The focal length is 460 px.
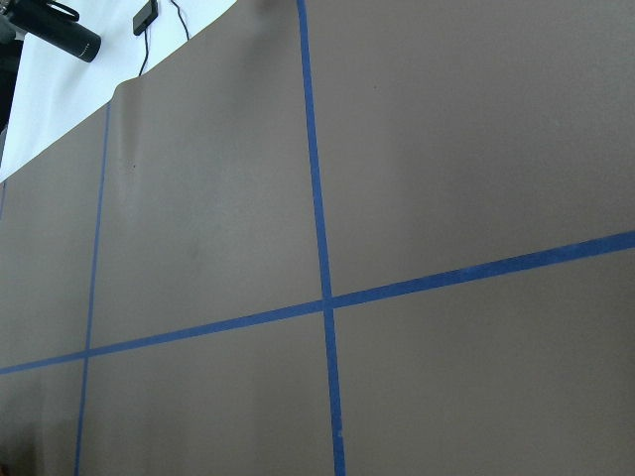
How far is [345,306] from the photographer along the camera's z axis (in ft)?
1.252

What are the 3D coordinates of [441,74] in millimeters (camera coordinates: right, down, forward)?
(101, -132, 374)

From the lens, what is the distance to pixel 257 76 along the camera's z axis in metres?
0.519

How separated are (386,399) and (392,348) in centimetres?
3.7

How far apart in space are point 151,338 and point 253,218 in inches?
7.80

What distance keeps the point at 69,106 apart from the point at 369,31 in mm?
932

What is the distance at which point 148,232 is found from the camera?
1.926 ft

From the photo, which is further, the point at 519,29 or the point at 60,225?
the point at 60,225

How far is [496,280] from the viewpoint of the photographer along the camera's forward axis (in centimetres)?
31.3

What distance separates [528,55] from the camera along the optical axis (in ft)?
1.094

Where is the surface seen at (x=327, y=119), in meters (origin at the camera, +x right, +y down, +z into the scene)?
(0.010, -0.112, 0.440)

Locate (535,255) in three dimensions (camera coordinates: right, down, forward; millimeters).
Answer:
(143, 12, 302)

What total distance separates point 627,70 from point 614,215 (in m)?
0.096

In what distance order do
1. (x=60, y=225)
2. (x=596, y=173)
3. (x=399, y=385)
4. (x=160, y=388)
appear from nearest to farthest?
(x=596, y=173), (x=399, y=385), (x=160, y=388), (x=60, y=225)

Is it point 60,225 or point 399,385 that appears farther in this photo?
point 60,225

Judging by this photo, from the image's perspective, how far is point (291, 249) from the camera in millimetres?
432

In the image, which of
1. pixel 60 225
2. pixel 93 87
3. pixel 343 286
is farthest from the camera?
pixel 93 87

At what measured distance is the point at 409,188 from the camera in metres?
0.369

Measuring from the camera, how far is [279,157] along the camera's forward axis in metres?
0.469

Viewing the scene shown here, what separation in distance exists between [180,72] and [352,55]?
0.292 meters

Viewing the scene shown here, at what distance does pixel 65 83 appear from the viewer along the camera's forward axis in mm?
1147

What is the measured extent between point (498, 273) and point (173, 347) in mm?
358

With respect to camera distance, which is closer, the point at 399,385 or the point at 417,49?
the point at 399,385
